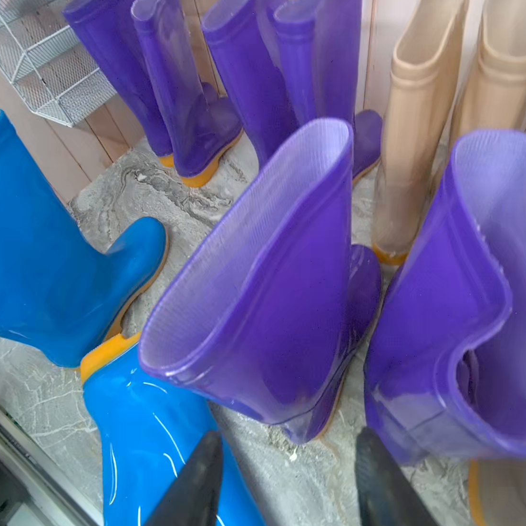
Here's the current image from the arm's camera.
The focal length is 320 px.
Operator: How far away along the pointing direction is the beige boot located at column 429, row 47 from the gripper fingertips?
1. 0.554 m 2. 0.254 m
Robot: 2.
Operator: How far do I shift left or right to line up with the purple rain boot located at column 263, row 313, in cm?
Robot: Left: 1.6 cm.
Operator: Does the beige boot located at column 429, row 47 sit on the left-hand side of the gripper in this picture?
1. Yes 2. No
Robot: 2.
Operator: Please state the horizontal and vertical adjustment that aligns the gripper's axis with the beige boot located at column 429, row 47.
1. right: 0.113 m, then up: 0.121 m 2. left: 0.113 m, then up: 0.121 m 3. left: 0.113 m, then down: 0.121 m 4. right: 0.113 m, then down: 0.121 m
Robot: 1.
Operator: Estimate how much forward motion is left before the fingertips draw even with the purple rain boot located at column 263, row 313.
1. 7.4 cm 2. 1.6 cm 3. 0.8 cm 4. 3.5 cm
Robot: 1.
